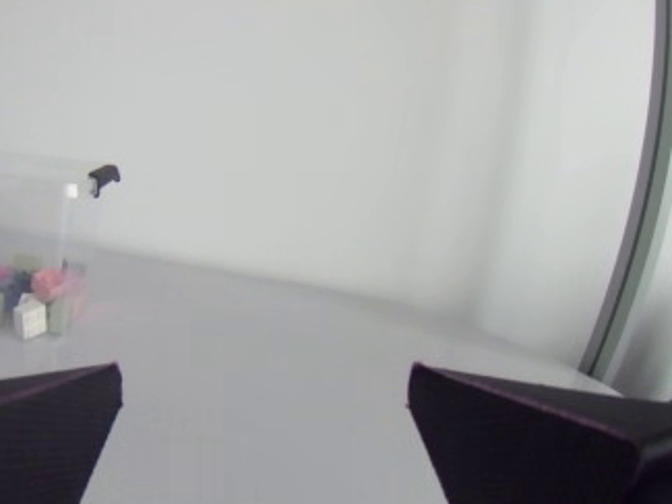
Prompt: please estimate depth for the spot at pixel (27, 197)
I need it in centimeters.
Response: 35

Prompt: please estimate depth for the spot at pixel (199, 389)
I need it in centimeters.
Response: 43

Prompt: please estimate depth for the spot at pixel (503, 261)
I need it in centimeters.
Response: 87

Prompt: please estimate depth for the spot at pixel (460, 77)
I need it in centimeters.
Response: 77

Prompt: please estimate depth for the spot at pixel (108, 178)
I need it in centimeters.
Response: 44

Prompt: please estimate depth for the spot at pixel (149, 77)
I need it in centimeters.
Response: 71

